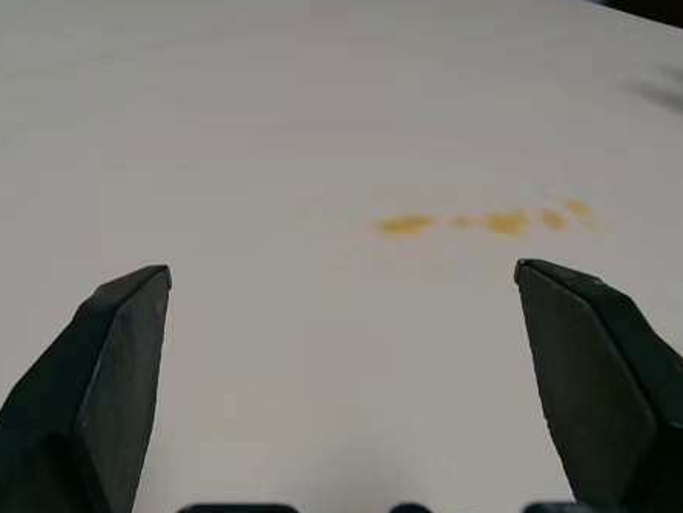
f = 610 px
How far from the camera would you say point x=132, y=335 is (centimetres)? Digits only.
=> 9.8
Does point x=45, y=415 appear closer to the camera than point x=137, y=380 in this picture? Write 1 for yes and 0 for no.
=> 1
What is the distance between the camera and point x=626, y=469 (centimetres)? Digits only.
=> 8.6
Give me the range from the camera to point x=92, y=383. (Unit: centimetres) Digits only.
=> 8.0
